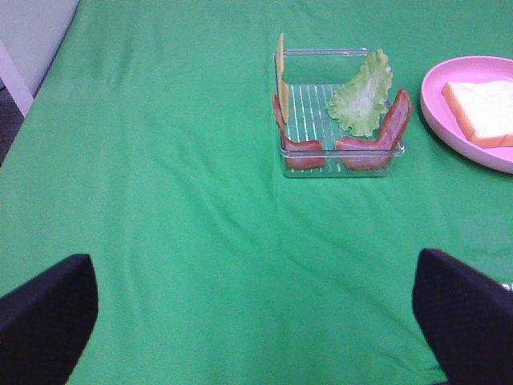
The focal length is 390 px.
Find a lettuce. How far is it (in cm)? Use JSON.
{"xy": [358, 102], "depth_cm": 52.2}
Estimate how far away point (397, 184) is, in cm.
45.6
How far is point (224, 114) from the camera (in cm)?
53.0
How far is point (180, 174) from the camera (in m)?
0.463
